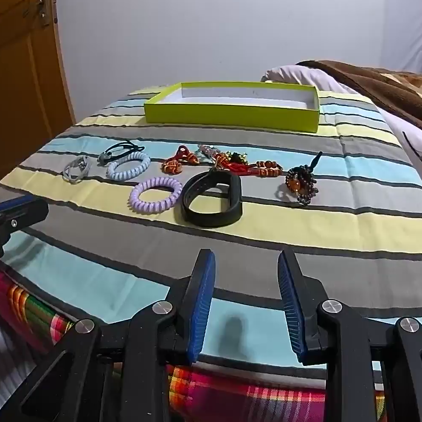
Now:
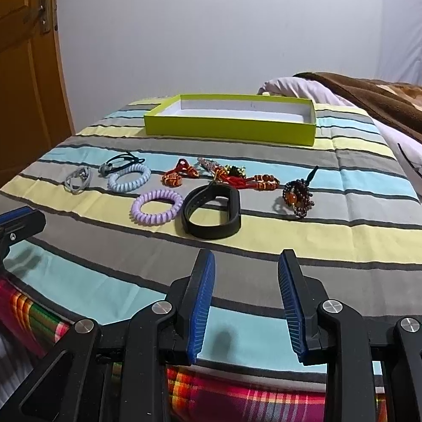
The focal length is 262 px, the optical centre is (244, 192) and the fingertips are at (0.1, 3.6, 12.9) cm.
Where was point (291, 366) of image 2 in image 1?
[292, 363]
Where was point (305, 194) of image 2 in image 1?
[308, 180]
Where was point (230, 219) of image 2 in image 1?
[231, 206]
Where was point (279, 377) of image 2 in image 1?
[280, 373]
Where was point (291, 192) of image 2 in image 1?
[294, 179]
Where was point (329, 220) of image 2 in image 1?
[334, 207]
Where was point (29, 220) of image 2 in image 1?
[31, 208]
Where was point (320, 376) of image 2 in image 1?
[323, 372]
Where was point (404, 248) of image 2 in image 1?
[411, 237]
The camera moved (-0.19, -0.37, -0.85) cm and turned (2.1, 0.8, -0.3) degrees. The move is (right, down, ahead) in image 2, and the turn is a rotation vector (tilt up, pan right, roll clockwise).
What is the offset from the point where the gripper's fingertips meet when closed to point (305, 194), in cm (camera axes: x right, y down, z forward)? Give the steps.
Same point in image 1: (308, 180)
Lens distortion: small
With the camera's turn undone = (308, 180) rotated by (-2.1, -0.8, 0.3) degrees = (304, 190)
Shift in y = 190 - 194 = -4 px, too small to triangulate
Depth ≈ 25.1 cm
Right of the camera = (x - centre x) * depth / focal length = (305 - 244) * 25.1 / 262 = 5.8 cm
Down from the camera = (y - centre y) * depth / focal length = (194 - 192) * 25.1 / 262 = 0.2 cm
From the fingertips = (right, down, depth) - fingertips = (5.8, 0.2, 25.1) - (0.1, 3.6, 12.9) = (5.7, -3.4, 12.2) cm
Between the fingers? no
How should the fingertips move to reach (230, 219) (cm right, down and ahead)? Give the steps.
Same point in image 1: (231, 206)
Lens distortion: small
With the camera's turn undone = (231, 206) rotated by (-2.1, -0.8, 0.3) degrees = (227, 216)
Shift in x = 227 - 230 = -3 px, too small to triangulate
Depth ≈ 22.2 cm
Right of the camera = (x - centre x) * depth / focal length = (230 - 244) * 22.2 / 262 = -1.2 cm
Down from the camera = (y - centre y) * depth / focal length = (219 - 192) * 22.2 / 262 = 2.3 cm
From the fingertips = (right, down, depth) - fingertips = (-1.2, 2.3, 22.2) - (0.1, 3.6, 12.9) = (-1.3, -1.3, 9.3) cm
Between the fingers? no
